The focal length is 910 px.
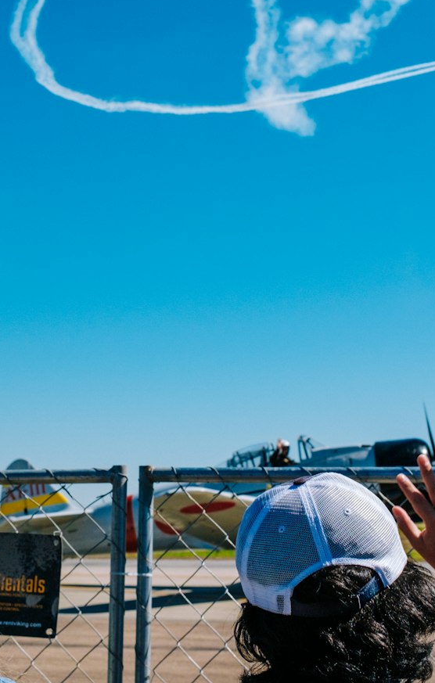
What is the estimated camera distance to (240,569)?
1586 millimetres

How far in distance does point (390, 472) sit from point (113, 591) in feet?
3.40

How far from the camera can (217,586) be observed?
65.1 ft

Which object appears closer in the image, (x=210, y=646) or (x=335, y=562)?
(x=335, y=562)

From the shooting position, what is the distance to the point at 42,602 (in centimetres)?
300

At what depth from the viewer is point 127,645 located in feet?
38.7

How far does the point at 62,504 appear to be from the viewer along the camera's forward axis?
31.5 metres

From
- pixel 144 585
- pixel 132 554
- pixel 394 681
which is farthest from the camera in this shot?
pixel 132 554

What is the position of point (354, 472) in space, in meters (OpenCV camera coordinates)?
(0.41, 0.40, 2.81)

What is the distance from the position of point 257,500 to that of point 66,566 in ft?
102

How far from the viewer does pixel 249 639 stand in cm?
161

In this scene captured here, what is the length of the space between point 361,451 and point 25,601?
2332 centimetres

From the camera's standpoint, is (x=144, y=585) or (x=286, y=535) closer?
(x=286, y=535)

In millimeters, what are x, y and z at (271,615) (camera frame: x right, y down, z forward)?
(88, 458, 1564)

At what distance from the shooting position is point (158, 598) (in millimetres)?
19577

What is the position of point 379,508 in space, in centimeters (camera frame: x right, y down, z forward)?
(28, 29, 163)

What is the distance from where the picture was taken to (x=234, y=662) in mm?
10334

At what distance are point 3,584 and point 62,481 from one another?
0.39m

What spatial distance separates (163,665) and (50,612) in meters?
7.64

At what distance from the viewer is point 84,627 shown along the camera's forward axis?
14559 millimetres

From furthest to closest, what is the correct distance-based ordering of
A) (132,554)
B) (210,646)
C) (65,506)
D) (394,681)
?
(65,506), (132,554), (210,646), (394,681)

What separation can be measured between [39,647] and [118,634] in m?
10.4

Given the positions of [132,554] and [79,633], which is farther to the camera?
[132,554]
